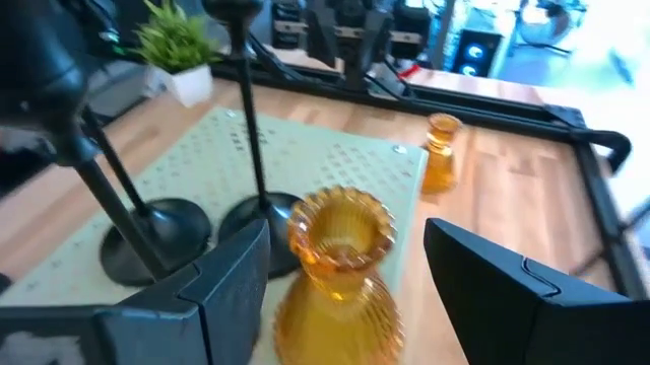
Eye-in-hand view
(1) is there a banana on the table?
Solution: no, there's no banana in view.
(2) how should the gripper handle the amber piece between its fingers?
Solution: close on it slowly with a gentle grip, since it looks like glass and could chip or crack.
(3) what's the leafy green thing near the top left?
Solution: it's a small plant in a white pot.
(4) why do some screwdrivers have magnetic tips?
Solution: a magnetic tip holds steel screws in place so they don't fall off while you line them up.
